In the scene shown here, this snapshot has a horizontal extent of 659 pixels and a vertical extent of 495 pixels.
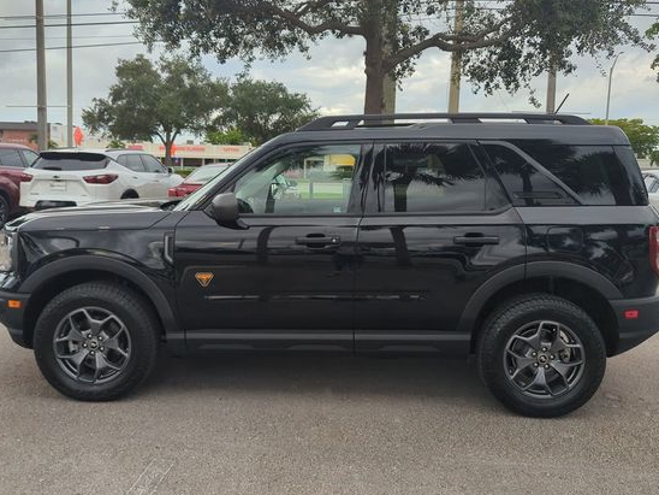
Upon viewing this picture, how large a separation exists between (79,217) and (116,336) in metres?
0.82

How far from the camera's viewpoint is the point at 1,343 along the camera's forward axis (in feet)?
16.0

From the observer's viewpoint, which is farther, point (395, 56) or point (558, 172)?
point (395, 56)

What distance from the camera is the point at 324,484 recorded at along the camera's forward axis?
286 cm

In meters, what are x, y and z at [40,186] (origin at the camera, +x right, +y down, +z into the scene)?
(-4.86, -1.03, 9.56)

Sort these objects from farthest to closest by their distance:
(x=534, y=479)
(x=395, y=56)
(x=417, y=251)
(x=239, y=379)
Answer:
(x=395, y=56) > (x=239, y=379) > (x=417, y=251) > (x=534, y=479)

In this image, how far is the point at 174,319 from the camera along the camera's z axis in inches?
144

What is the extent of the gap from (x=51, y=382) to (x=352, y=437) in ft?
6.59

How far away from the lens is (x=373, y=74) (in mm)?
11590

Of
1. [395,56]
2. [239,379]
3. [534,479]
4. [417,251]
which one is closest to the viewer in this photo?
[534,479]

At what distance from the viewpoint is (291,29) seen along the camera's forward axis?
39.6 ft

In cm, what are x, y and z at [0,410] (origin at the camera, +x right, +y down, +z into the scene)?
(-207, 102, 360)

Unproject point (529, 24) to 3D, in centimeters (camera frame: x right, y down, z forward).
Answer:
(375, -417, 1062)

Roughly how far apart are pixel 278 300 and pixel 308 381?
2.81 ft

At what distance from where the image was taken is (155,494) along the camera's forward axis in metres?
2.76

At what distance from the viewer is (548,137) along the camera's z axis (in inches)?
143

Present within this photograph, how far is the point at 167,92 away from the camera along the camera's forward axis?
32000mm

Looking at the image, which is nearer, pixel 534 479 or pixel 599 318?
pixel 534 479

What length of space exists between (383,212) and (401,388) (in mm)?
1295

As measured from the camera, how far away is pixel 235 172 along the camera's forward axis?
3706 mm

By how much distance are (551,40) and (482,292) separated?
890cm

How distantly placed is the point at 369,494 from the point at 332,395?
1.14 metres
